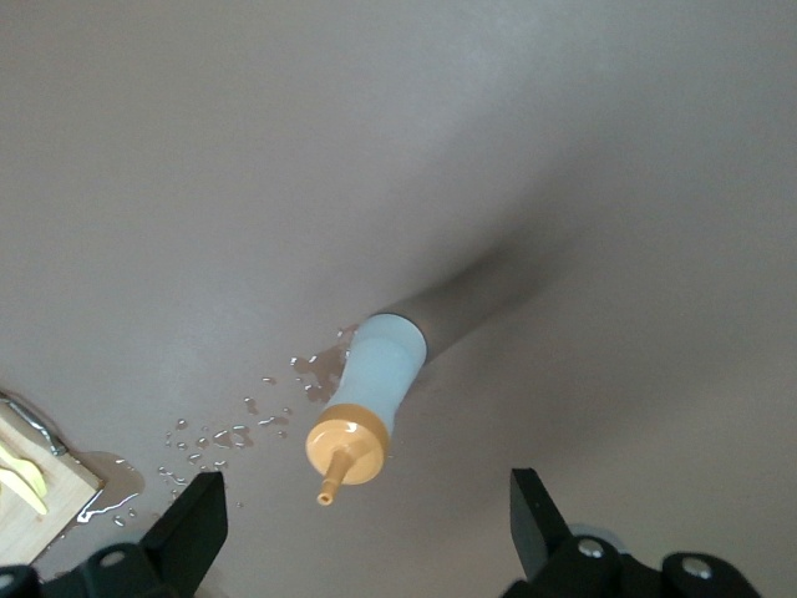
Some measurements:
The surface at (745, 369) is 0 millimetres above the work surface.
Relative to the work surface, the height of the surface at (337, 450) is 163 millimetres.
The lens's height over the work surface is 407 millimetres.
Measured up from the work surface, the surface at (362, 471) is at 161 millimetres.
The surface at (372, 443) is 159 millimetres above the work surface.
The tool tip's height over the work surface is 281 millimetres.
